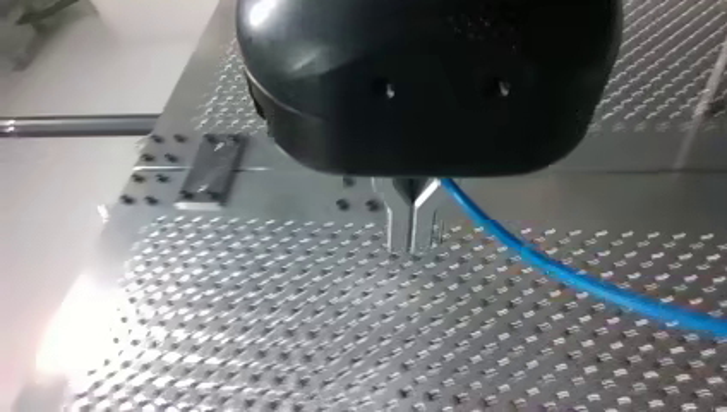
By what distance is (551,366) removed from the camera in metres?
0.382

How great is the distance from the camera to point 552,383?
37.4cm

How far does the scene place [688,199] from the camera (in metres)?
0.442

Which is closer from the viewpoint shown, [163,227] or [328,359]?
[328,359]

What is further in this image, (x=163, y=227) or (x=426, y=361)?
(x=163, y=227)

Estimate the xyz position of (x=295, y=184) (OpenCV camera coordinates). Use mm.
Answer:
(-75, -38, 532)

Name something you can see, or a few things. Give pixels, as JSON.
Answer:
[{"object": "blue cable", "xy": [558, 272]}]

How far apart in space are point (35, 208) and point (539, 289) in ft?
1.787

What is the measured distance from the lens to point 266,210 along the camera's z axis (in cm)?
52.0

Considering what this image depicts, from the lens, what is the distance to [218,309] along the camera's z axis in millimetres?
462

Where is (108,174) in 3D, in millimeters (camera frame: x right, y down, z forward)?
(-305, -56, 613)

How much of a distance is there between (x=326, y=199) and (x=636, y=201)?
0.917 ft

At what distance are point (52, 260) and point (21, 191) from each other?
127 mm

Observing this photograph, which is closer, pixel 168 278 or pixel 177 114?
pixel 168 278

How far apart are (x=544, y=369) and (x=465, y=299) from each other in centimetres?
8.0

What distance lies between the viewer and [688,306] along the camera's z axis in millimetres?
390

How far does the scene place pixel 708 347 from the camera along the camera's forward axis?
370 millimetres

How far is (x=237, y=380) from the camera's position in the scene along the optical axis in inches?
16.56
